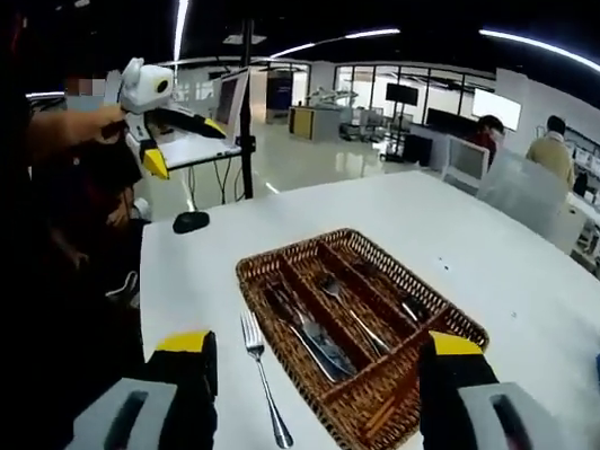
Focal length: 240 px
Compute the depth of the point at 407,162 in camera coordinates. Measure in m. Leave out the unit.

4.200

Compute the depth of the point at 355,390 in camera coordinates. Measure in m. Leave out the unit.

0.240

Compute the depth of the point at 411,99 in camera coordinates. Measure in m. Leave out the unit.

3.472

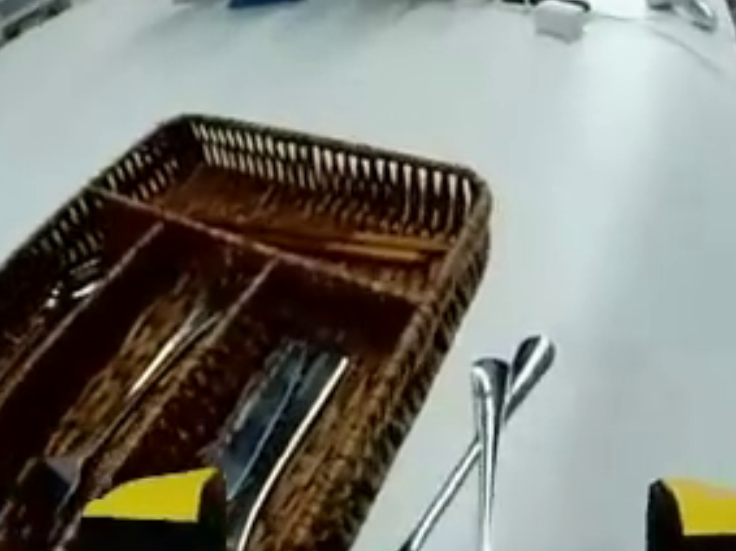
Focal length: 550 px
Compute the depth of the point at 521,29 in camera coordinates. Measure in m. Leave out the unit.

0.570

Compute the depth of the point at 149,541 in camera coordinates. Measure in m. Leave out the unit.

0.084

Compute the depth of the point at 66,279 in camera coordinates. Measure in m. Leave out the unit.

0.331

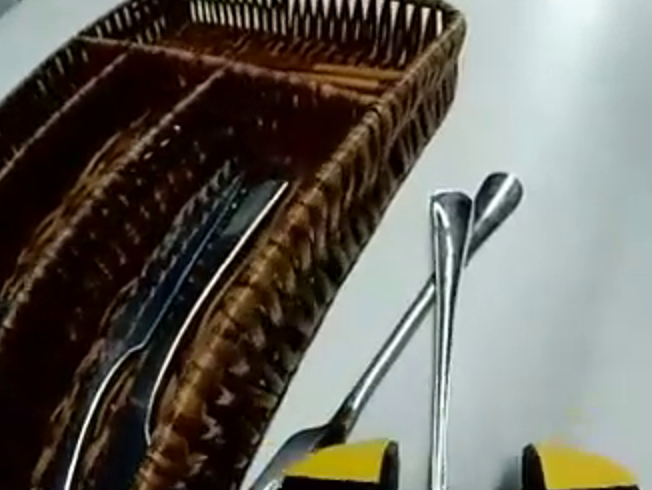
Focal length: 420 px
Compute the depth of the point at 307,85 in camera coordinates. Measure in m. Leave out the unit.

0.161

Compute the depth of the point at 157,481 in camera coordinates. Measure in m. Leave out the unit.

0.086

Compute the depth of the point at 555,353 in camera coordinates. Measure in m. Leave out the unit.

0.136

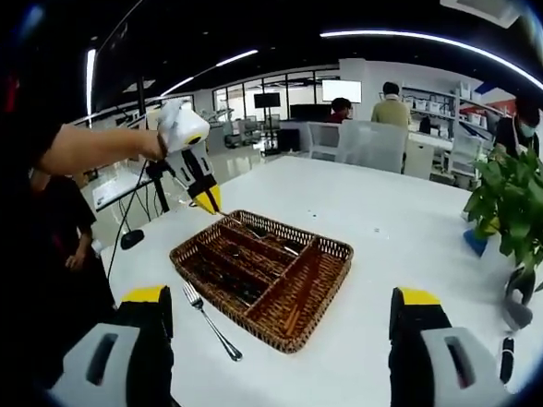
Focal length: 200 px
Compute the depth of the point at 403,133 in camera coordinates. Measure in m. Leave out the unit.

0.932

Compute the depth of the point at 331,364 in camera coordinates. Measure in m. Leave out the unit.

0.212

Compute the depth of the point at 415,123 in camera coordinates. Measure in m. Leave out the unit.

3.390

